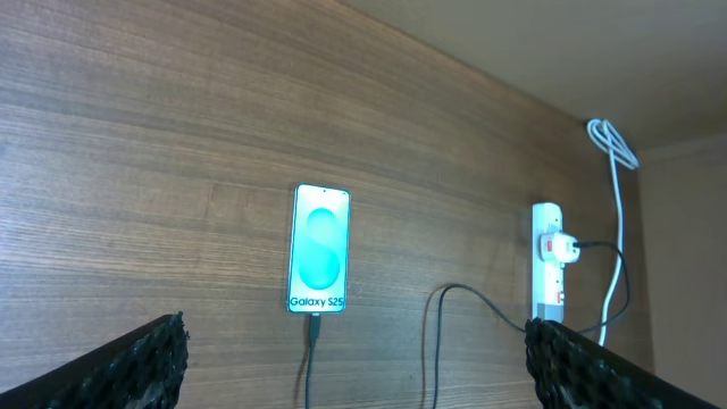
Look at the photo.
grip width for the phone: 0.069 m.
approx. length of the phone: 0.145 m.
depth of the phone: 0.438 m.
